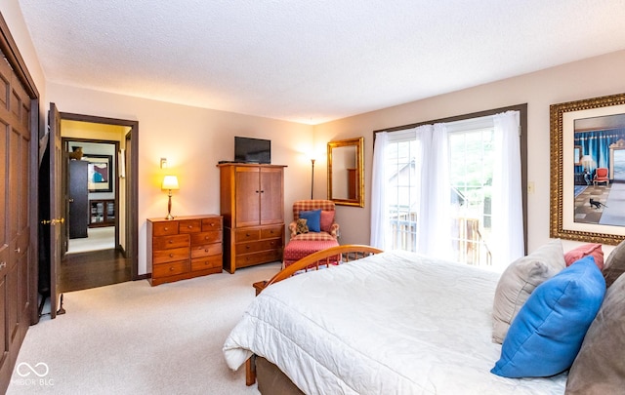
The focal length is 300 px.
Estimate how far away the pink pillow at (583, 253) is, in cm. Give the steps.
Endpoints: (564, 253), (603, 258)
Real size ~ 20.3 cm
Size in pixels = sqrt((603 - 564)**2 + (258 - 253)**2) = 39 px
Depth = focal length * real size / size in pixels = 300 * 20.3 / 39 = 156.2 cm
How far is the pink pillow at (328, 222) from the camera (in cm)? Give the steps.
Endpoints: (329, 210), (328, 232)
Real size ~ 36.0 cm
Size in pixels = sqrt((329 - 328)**2 + (232 - 210)**2) = 22 px
Depth = focal length * real size / size in pixels = 300 * 36.0 / 22 = 490.9 cm
